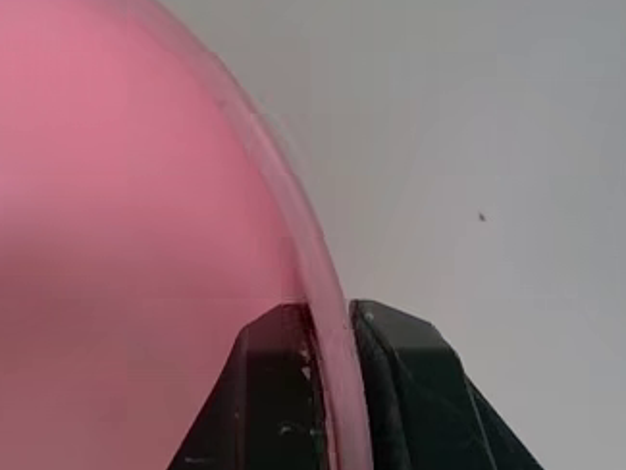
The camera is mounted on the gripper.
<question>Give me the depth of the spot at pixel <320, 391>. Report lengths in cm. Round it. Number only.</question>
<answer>7</answer>
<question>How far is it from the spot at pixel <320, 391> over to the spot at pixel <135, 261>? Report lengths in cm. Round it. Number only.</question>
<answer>5</answer>
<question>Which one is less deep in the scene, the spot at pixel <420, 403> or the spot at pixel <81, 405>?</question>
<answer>spot at pixel <420, 403></answer>
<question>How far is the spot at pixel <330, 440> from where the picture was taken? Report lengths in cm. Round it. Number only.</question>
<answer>7</answer>
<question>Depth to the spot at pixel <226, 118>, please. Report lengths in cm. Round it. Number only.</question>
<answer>8</answer>
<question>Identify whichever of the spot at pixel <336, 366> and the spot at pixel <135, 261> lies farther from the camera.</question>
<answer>spot at pixel <135, 261></answer>
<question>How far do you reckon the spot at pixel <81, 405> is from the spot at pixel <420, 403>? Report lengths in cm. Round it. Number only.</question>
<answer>7</answer>
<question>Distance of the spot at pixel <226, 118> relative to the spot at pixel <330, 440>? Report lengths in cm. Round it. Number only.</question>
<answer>4</answer>
